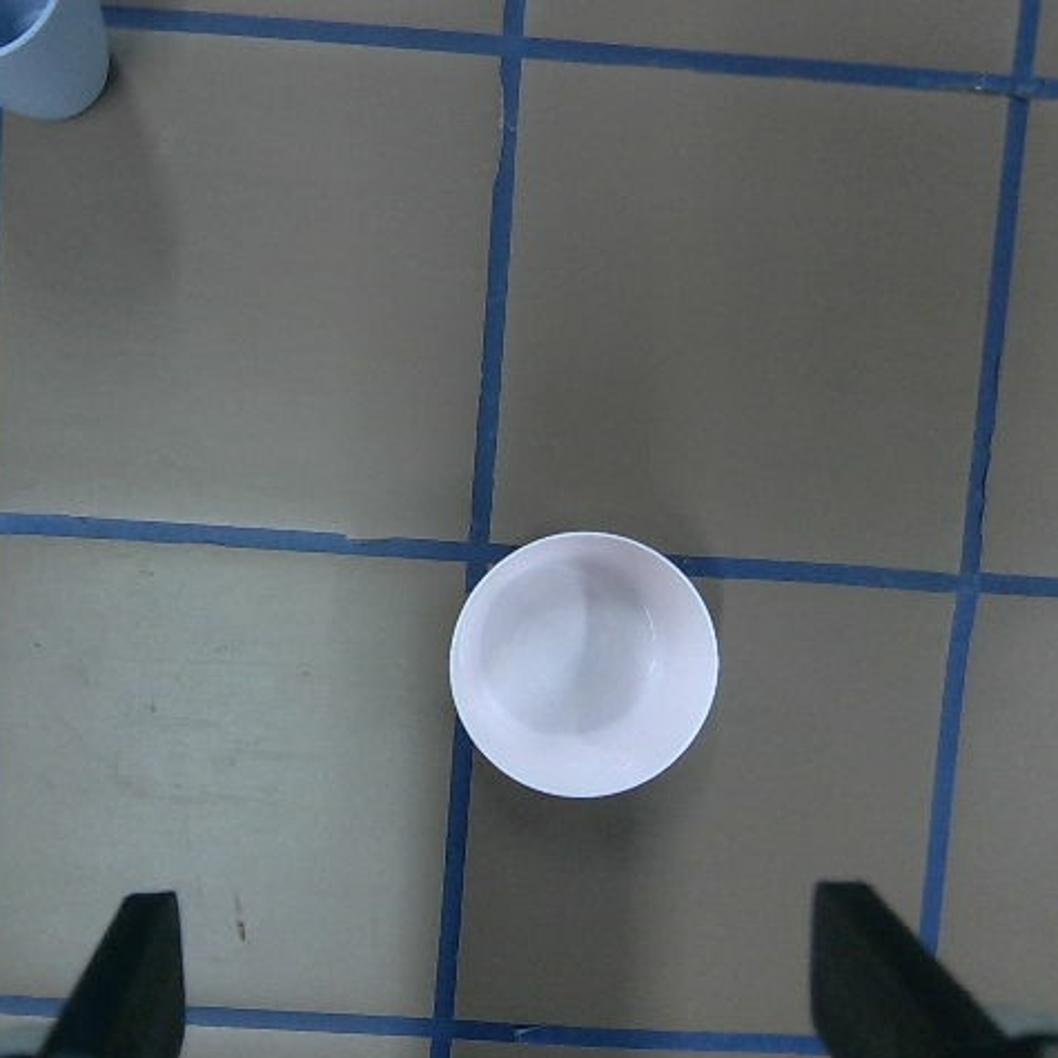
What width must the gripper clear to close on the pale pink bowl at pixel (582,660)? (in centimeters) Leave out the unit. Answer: 11.9
